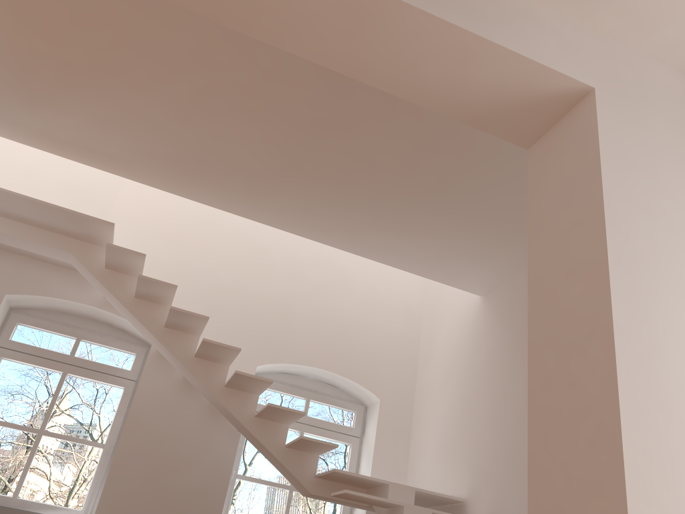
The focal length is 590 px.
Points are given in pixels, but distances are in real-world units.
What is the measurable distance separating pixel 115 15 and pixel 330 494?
3.75 meters

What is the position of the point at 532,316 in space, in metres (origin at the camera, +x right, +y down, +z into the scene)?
(0.84, 0.26, 2.62)

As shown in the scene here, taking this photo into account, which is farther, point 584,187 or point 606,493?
point 584,187

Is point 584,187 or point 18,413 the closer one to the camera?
point 584,187

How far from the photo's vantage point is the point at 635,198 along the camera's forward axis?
8.14ft

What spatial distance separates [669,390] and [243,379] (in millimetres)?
3155

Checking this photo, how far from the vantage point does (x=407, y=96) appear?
116 inches

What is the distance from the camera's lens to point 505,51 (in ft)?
8.60

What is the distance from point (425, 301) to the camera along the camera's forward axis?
6.66 metres

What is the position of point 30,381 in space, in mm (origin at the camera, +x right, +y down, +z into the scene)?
(-3595, 1437, 6834)

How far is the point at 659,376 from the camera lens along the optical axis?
2106 mm

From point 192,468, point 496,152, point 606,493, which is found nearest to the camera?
point 606,493

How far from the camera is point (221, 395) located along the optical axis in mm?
4792

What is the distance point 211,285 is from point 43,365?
1638 millimetres

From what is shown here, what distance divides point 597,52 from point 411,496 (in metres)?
3.35

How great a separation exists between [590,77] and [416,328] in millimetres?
4119

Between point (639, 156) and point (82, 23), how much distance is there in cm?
303

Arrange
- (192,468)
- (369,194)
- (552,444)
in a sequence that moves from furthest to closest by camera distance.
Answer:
(192,468) > (369,194) > (552,444)

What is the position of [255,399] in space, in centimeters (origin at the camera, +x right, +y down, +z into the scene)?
(-71, 117, 488)

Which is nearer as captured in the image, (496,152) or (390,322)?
(496,152)

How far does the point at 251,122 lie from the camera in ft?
12.8

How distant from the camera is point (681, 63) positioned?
2998 mm

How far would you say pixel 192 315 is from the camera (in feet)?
14.9
